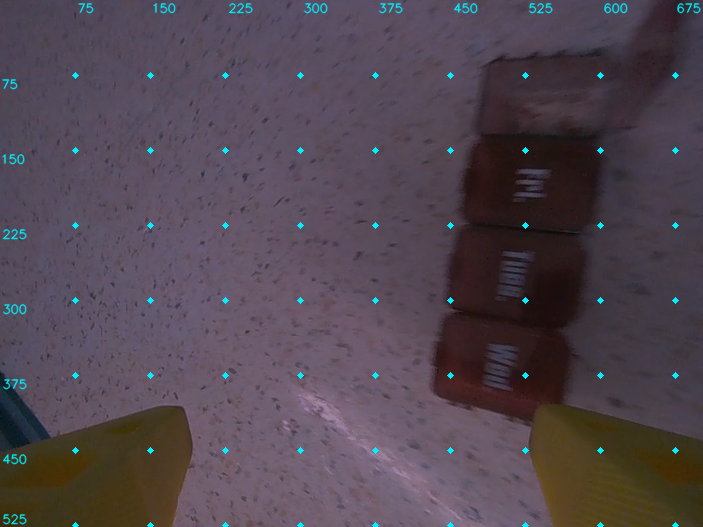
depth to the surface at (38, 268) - 10.7 in
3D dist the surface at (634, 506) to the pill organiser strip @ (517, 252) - 3.2 in
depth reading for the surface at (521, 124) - 5.3 in
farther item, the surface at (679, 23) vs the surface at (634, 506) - the surface at (679, 23)
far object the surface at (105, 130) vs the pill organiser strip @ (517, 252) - the surface at (105, 130)
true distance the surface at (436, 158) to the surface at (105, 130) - 8.2 in
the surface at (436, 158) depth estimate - 6.6 in
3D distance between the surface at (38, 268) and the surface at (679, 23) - 13.6 in
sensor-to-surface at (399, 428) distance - 6.5 in
